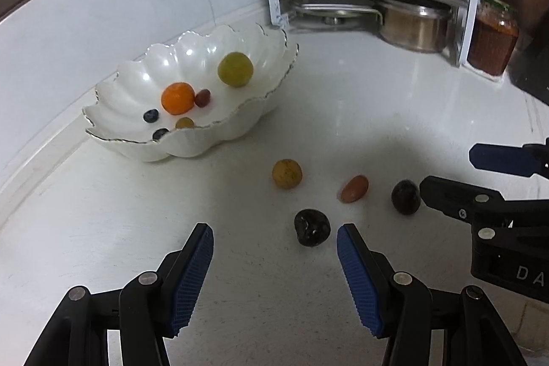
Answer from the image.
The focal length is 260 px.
Looking from the bottom of the picture upward, is the dark blueberry located at (311, 224) seen later than the yellow fruit located at (234, 70)? No
If this photo were mirrored left to right, would the part of the bowl located at (131, 93) end up on the right half? Yes
If the camera panned right, would the bowl located at (131, 93)'s distance from the centre of the view grow? Yes
